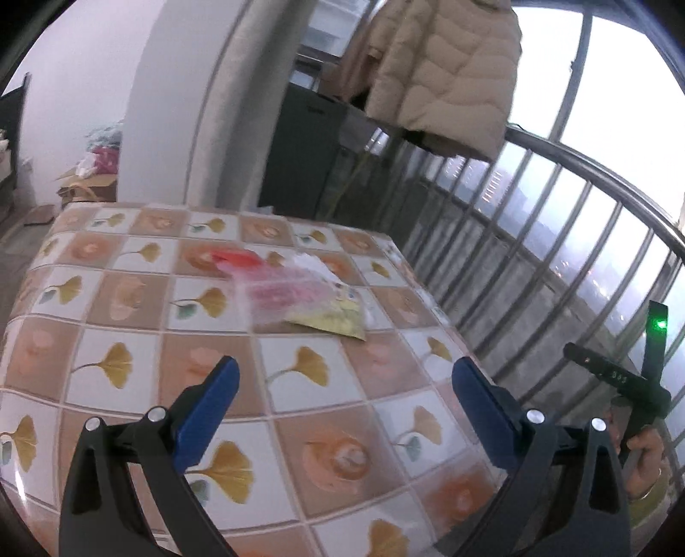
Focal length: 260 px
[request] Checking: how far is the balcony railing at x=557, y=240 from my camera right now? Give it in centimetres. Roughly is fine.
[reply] around 70 centimetres
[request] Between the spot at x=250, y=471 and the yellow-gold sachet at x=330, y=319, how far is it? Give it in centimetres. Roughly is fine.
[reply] around 20 centimetres
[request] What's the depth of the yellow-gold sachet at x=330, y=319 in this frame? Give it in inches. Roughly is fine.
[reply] around 12 inches
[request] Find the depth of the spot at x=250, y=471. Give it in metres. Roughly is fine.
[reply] around 0.16 metres
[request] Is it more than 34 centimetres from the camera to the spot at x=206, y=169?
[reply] yes
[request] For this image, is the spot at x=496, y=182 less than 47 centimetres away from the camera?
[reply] no
